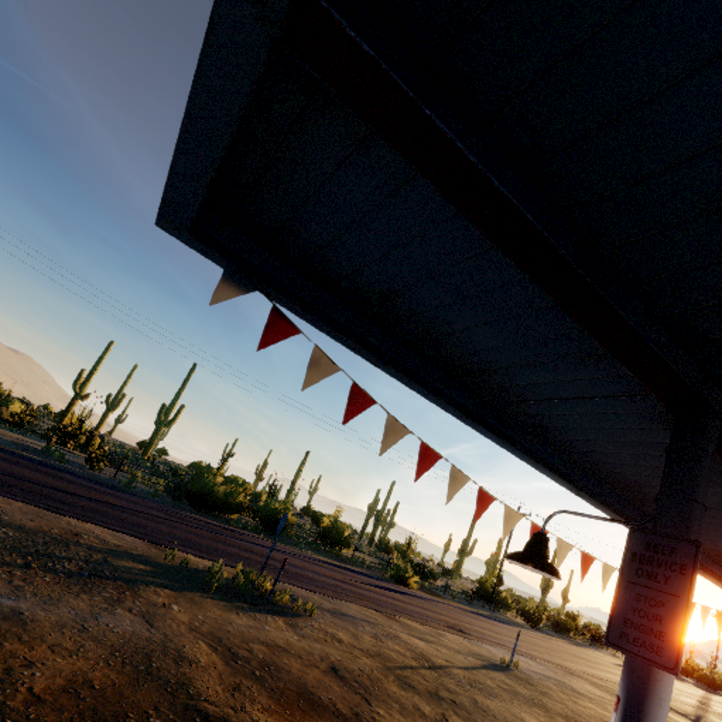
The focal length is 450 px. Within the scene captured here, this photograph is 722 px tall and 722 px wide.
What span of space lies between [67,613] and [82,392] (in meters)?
49.2

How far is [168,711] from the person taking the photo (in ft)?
14.4

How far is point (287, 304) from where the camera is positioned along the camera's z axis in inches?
167

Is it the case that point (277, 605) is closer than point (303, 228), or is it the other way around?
point (303, 228)

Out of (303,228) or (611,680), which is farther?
(611,680)

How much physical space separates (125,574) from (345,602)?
6.77 m

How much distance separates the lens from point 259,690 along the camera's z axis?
218 inches

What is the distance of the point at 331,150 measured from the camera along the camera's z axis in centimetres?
274

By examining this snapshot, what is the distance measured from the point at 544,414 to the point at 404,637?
9058mm

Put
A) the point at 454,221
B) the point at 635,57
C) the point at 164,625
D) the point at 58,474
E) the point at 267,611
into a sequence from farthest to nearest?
the point at 58,474
the point at 267,611
the point at 164,625
the point at 454,221
the point at 635,57

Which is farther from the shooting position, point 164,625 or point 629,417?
point 164,625

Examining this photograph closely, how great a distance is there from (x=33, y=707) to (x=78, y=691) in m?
0.49

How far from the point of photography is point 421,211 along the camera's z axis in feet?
9.38

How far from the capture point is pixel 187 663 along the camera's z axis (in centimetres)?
551

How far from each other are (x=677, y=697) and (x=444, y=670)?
2258 cm

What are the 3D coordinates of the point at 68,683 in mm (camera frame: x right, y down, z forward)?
(-2782, 3091, 4281)

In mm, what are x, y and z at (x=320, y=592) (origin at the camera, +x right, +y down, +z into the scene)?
(-1117, 6581, 12425)

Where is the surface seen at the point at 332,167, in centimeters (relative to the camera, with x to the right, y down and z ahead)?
(-16, -116, 286)

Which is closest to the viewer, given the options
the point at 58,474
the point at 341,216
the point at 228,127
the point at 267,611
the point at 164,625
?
the point at 228,127

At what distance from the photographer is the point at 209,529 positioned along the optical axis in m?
16.6

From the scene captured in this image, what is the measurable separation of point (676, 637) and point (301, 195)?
12.1 feet

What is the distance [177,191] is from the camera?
3.28 m

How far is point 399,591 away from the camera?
20507 millimetres
